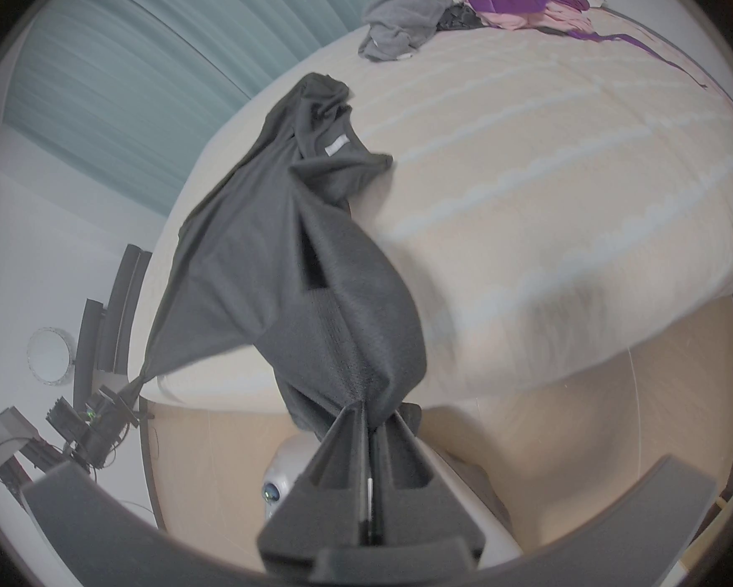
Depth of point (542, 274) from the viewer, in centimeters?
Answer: Roughly 10.5 cm.
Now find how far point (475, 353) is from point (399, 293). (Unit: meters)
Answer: Estimated: 0.057 m.
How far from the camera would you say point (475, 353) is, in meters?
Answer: It's about 0.116 m away.
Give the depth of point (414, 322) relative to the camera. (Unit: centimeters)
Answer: It's roughly 11.2 cm from the lens.
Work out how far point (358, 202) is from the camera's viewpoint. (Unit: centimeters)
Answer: The camera is 18.1 cm from point (358, 202).
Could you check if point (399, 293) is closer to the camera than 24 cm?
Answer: Yes
